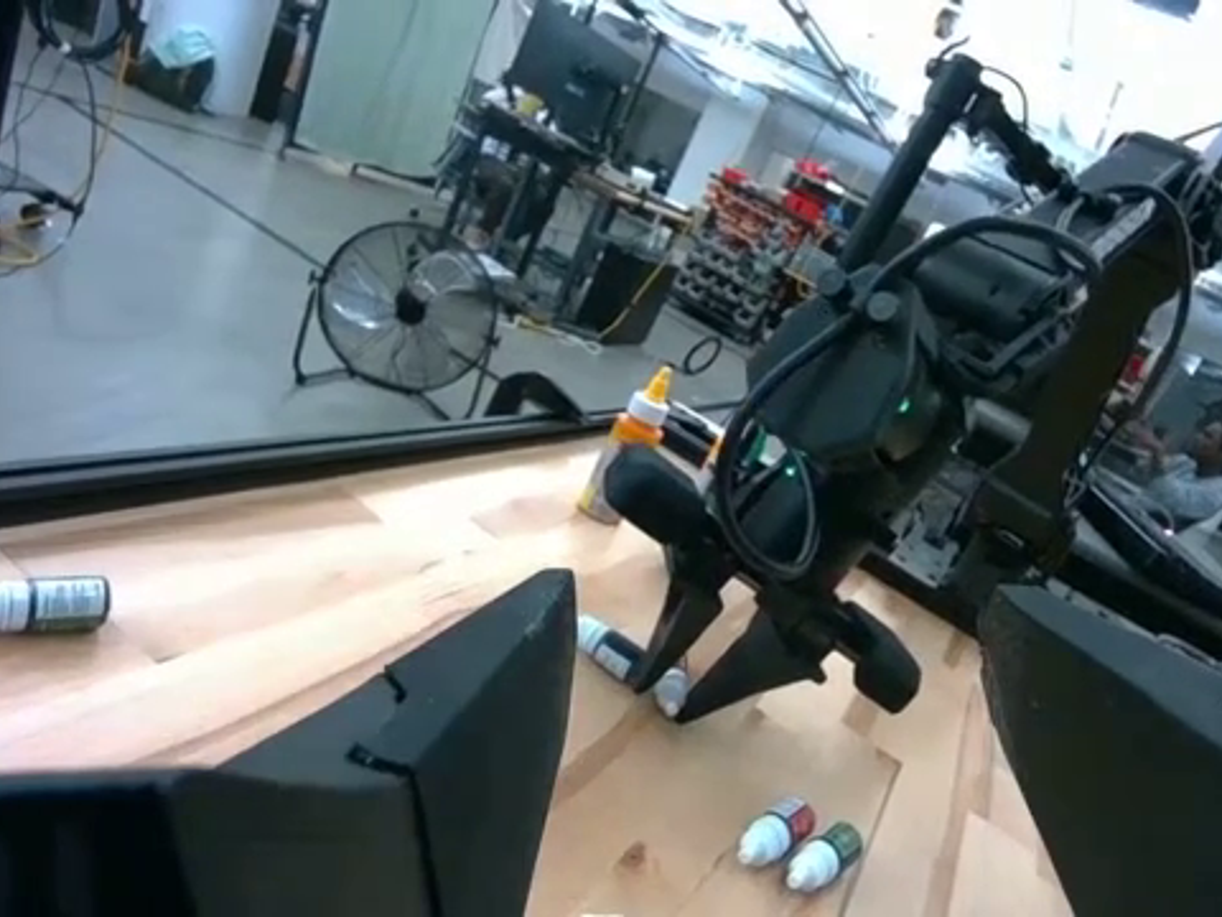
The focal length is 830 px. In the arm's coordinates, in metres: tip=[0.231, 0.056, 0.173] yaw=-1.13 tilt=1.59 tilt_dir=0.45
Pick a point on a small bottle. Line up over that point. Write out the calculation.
Small bottle: pixel (57, 602)
Where the gripper would land: below the picture
Error right in the picture ≈ -0.193 m
Error up in the picture ≈ 0.171 m
Picture right, in the arm's axes = (cos(yaw), sin(yaw)) = (cos(-1.13), sin(-1.13)) = (0.427, -0.904)
Picture up, in the arm's axes = (-sin(yaw), cos(yaw)) = (0.904, 0.427)
Move = error right * picture right + error up * picture up = -0.193 * (0.427, -0.904) + 0.171 * (0.904, 0.427) = (0.072, 0.247) m
Target = tip + move = (0.231, 0.056) + (0.072, 0.247) = (0.303, 0.303) m
Length of the move = sqrt(0.072^2 + 0.247^2) = 0.257 m
Already lined up (within 0.02 m)? 0.257 >= 0.02, so no
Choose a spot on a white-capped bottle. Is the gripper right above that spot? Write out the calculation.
White-capped bottle: pixel (833, 852)
Where the gripper would land: below the picture
Error right in the picture ≈ 0.132 m
Error up in the picture ≈ 0.193 m
Picture right, in the arm's axes = (cos(yaw), sin(yaw)) = (cos(-1.13), sin(-1.13)) = (0.427, -0.904)
Picture up, in the arm's axes = (-sin(yaw), cos(yaw)) = (0.904, 0.427)
Move = error right * picture right + error up * picture up = 0.132 * (0.427, -0.904) + 0.193 * (0.904, 0.427) = (0.231, -0.037) m
Target = tip + move = (0.231, 0.056) + (0.231, -0.037) = (0.462, 0.019) m
Length of the move = sqrt(0.231^2 + (-0.037)^2) = 0.234 m
Lined up (within 0.02 m)? 0.234 >= 0.02, so no
